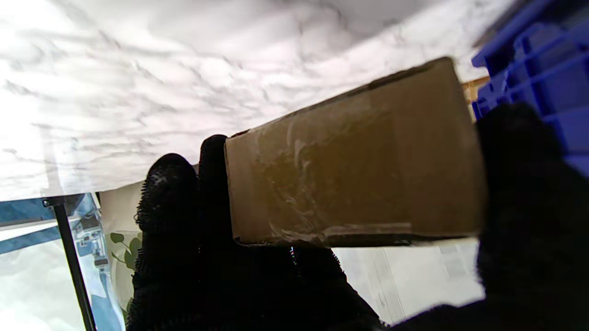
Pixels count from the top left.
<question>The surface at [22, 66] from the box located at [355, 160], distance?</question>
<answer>6.8 inches</answer>
